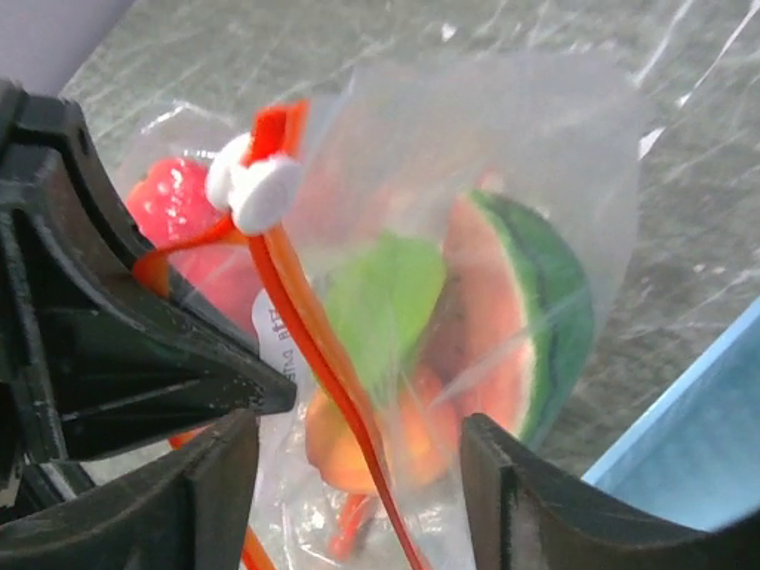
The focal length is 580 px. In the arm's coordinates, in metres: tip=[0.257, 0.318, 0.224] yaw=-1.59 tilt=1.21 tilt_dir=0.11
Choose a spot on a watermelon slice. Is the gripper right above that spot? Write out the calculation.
Watermelon slice: pixel (510, 336)
Spot straight below the gripper: (492, 483)
Gap right in the picture ≈ 0.027 m
Gap up in the picture ≈ 0.053 m
Picture right, in the arm's axes = (cos(yaw), sin(yaw)) = (cos(-1.59), sin(-1.59)) = (-0.019, -1.000)
Picture up, in the arm's axes = (-sin(yaw), cos(yaw)) = (1.000, -0.019)
Move = gap right × picture right + gap up × picture up = 0.027 × (-0.019, -1.000) + 0.053 × (1.000, -0.019) = (0.052, -0.028) m
Goal = tip + move = (0.257, 0.318) + (0.052, -0.028) = (0.309, 0.290) m
Length of the move = √(0.052² + (-0.028)²) = 0.059 m
Lined up (within 0.02 m)? 0.059 ≥ 0.02, so no
